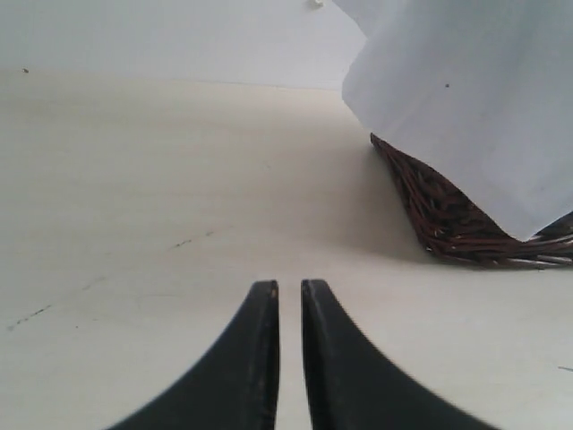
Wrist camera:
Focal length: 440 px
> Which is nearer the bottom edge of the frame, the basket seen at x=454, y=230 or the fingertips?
the fingertips
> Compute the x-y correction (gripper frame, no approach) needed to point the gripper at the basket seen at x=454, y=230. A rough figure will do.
0.14 m right, then 0.09 m down
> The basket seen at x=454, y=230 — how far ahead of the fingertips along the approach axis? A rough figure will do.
0.25 m
